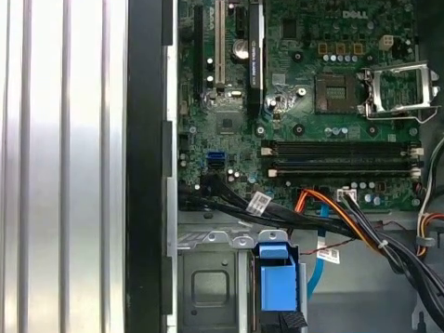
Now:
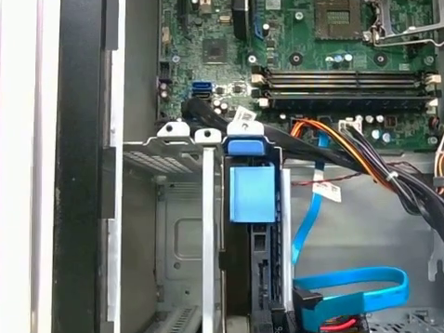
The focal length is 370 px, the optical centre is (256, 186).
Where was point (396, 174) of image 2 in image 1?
[386, 242]
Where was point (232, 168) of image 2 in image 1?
[263, 268]
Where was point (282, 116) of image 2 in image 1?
[288, 183]
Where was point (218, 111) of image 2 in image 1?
[232, 178]
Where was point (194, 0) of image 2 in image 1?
[209, 78]
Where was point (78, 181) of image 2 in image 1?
[144, 288]
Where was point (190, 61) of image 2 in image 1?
[205, 131]
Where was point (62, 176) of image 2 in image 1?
[132, 285]
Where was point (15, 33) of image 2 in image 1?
[42, 99]
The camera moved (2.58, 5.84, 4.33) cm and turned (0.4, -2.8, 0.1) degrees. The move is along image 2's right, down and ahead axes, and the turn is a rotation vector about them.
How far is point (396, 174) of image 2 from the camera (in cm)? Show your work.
Same point in image 1: (386, 242)
Lens distortion: small
Without the rotation = (386, 242) rotated by (-0.4, 2.8, -0.1) degrees = (407, 245)
Disparity in y = 245 − 174 = 71 px
Pixels from centre = 245 − 186 = 59 px
Depth = (focal length × move down − pixels from centre × move ahead) / disparity = (370 × 5.84 − 59 × 4.33) / 71 = (2160.8 − 255.47) / 71 = 1905.33 / 71 = 26.8 cm
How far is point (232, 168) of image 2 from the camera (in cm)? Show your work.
Same point in image 1: (263, 268)
Lens distortion: small
Without the rotation = (263, 268) rotated by (-0.4, 2.8, -0.1) degrees = (281, 271)
Disparity in y = 271 − 168 = 103 px
Pixels from centre = 271 − 186 = 85 px
Depth = (focal length × move down − pixels from centre × move ahead) / disparity = (370 × 5.84 − 85 × 4.33) / 103 = (2160.8 − 368.05) / 103 = 1792.75 / 103 = 17.4 cm
